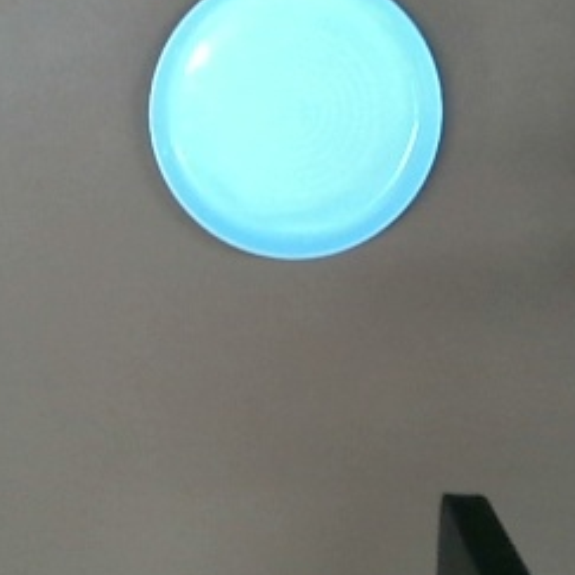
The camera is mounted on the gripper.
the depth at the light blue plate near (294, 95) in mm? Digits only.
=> 594
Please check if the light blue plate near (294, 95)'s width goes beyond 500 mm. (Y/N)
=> N
